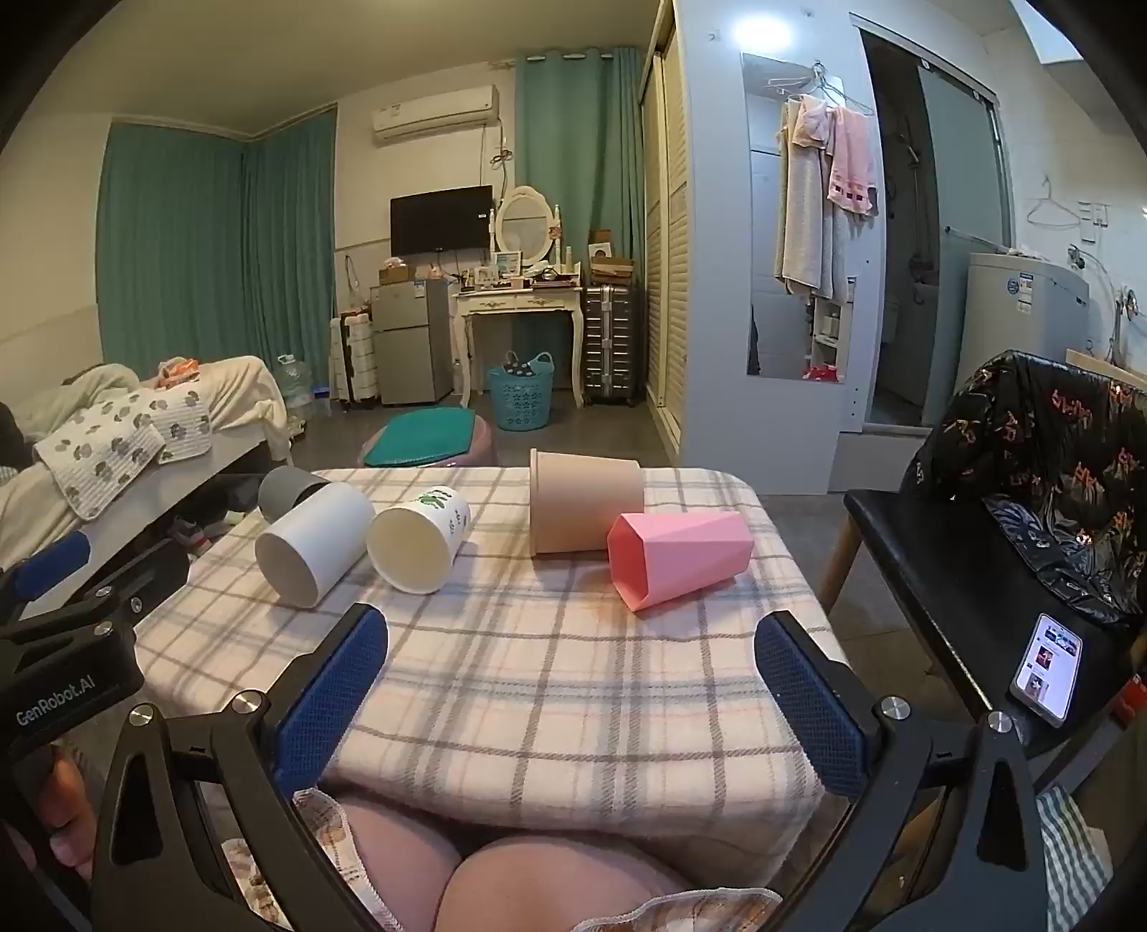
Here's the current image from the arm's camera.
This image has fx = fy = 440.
narrower than 5.8 centimeters, the brown cup near (579, 496)? (yes/no)
Answer: No
From this vantage point, how far off is the brown cup near (579, 496) (centimeters)?
Answer: 32.9
